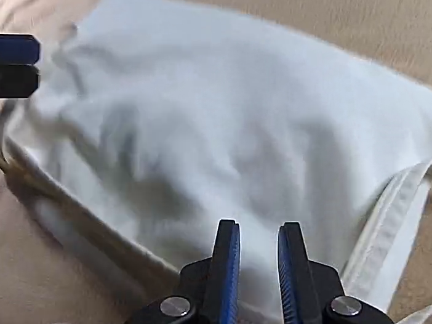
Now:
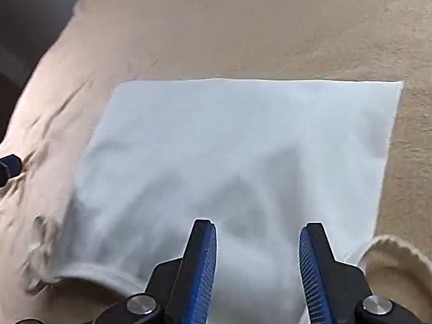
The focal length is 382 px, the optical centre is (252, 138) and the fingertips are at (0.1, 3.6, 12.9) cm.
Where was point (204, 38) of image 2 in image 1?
out of view
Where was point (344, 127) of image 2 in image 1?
[401, 125]
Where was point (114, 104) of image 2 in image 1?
[104, 10]
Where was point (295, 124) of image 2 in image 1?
[341, 106]
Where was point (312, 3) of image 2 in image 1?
out of view
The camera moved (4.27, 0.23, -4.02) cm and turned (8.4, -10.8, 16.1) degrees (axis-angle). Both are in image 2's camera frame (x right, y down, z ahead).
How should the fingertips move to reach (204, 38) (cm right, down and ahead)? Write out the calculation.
Same point in image 1: out of view, so can't triangulate
Estimated depth ≈ 28.5 cm
Right of the camera ≈ -3.7 cm
Down from the camera ≈ -7.7 cm
From the fingertips = (right, down, depth) − fingertips = (-3.7, -7.7, 28.5) − (0.1, 3.6, 12.9) = (-3.8, -11.3, 15.6) cm
Between the fingers? no
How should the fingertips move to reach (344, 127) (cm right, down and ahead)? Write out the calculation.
Same point in image 1: (401, 125)
Lens distortion: small
Corrected for the turn = (401, 125) rotated by (-8.4, 10.8, -16.1) degrees = (488, 126)
Parallax in x = 488 − 344 = 144 px
Pixels from centre = 488 − 252 = 236 px
Depth = (focal length × move right − pixels from centre × move ahead) ÷ parallax = (382 × 4.27 − 236 × (-4.02)) ÷ 144 = (1631.14 − (-948.72)) ÷ 144 = 2579.86 ÷ 144 = 17.9 cm
Right of the camera ≈ 4.5 cm
Down from the camera ≈ -0.6 cm
From the fingertips = (right, down, depth) − fingertips = (4.5, -0.6, 17.9) − (0.1, 3.6, 12.9) = (4.4, -4.2, 5.0) cm
Between the fingers? no
